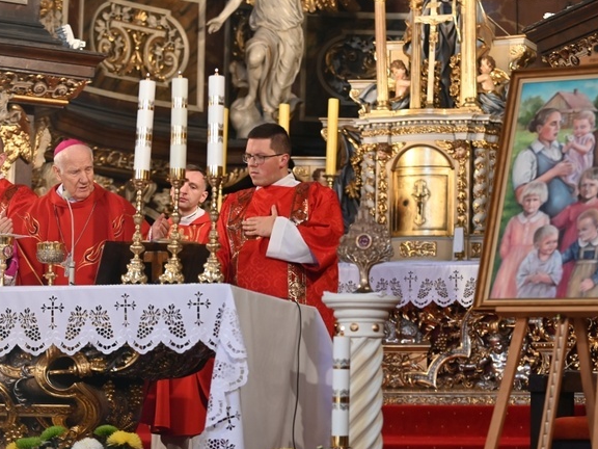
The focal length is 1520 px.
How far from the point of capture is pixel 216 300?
5.81 m

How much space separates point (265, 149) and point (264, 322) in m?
1.19

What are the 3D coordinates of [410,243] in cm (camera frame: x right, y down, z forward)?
(77, 13, 1051)

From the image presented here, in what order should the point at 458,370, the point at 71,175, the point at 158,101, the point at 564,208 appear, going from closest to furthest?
the point at 564,208, the point at 71,175, the point at 458,370, the point at 158,101

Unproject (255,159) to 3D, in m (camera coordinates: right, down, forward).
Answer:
(-0.20, -0.31, 7.18)

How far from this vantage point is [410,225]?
1065cm

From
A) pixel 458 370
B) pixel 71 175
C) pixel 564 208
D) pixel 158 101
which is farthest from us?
pixel 158 101

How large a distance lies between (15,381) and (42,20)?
4.96m

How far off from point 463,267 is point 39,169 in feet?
9.36

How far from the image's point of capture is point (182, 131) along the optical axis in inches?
245

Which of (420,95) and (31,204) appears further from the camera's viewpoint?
(420,95)

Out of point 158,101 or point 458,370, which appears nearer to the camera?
point 458,370

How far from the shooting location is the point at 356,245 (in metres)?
6.67

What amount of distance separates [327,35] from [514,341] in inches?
273

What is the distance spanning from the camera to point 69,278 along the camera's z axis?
666 centimetres

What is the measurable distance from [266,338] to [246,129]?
570cm

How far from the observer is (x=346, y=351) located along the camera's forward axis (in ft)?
19.9

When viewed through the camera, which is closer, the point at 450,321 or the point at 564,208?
the point at 564,208

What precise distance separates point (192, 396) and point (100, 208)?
1238 mm

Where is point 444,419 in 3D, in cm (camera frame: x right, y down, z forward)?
(85, 113, 885)

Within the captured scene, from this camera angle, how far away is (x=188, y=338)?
5790mm

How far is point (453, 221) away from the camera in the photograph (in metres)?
10.5

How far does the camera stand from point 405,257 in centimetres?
1046
